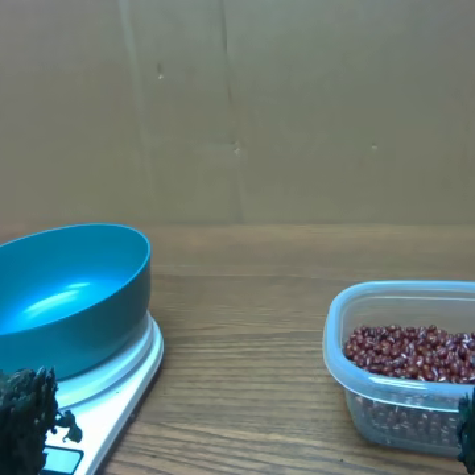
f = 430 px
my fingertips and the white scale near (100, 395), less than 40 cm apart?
yes

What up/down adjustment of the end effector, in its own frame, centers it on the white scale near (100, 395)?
down 16.8 cm

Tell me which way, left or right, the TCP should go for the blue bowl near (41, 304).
left

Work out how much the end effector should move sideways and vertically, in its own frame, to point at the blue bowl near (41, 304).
left 21.1 cm; down 15.2 cm

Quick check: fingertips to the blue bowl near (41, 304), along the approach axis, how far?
26.2 cm

